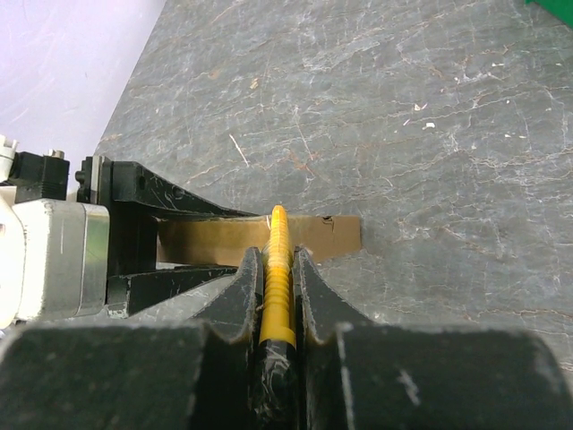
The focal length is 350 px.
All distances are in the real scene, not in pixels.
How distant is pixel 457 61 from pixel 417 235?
0.176m

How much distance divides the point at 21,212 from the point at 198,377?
0.380ft

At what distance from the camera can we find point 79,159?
70.7 cm

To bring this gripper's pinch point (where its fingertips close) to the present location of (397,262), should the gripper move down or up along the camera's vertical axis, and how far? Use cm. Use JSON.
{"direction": "down", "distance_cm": 2.2}

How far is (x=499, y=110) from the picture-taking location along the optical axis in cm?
29.6

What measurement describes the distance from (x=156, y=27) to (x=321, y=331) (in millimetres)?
808

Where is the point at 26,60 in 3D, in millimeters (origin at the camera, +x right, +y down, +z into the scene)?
(-461, -276, 617)

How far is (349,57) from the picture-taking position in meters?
0.406

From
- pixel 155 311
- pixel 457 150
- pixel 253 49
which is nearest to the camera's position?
pixel 457 150

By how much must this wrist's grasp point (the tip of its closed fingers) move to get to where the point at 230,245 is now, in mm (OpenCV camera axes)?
(-33, 1, 80)

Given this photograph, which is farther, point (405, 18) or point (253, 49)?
point (253, 49)

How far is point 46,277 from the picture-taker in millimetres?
115

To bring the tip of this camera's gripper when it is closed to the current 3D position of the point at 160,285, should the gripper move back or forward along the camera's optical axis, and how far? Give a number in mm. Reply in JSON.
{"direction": "forward", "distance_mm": 49}

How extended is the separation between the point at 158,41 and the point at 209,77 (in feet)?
0.747

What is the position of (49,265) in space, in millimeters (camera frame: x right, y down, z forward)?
(-79, 17, 116)

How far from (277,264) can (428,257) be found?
0.201m

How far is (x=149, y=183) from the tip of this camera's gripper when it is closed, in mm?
92

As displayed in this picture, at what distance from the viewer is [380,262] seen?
30.5cm

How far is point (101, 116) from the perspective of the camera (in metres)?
0.709

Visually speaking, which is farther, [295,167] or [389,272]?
[295,167]

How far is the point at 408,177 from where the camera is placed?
31.8 cm

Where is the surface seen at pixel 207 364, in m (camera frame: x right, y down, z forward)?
(-0.009, 0.017, 0.040)

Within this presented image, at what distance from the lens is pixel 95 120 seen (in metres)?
0.718

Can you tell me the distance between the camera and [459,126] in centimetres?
31.0

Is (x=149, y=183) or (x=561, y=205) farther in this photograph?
(x=561, y=205)

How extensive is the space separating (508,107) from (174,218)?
0.286m

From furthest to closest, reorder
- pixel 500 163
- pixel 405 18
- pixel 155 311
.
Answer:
pixel 155 311 → pixel 405 18 → pixel 500 163
